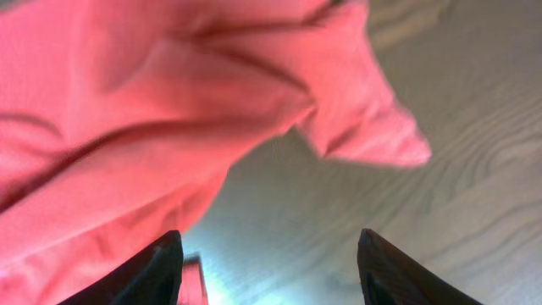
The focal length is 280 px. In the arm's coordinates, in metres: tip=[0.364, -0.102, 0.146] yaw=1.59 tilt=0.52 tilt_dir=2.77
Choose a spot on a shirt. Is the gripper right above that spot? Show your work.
Shirt: at (128, 111)
Going straight down, the gripper lands at: (231, 197)
Error right in the picture ≈ -0.089 m
Error up in the picture ≈ 0.073 m
Picture right, in the arm's axes = (cos(yaw), sin(yaw)) = (cos(1.59), sin(1.59)) = (-0.019, 1.000)
Picture up, in the arm's axes = (-sin(yaw), cos(yaw)) = (-1.000, -0.019)
Move = error right × picture right + error up × picture up = -0.089 × (-0.019, 1.000) + 0.073 × (-1.000, -0.019) = (-0.071, -0.090) m
Goal = tip + move = (0.364, -0.102) + (-0.071, -0.090) = (0.293, -0.192) m
Distance to move = √((-0.071)² + (-0.090)²) = 0.115 m
Lined up (within 0.02 m)? 0.115 ≥ 0.02, so no
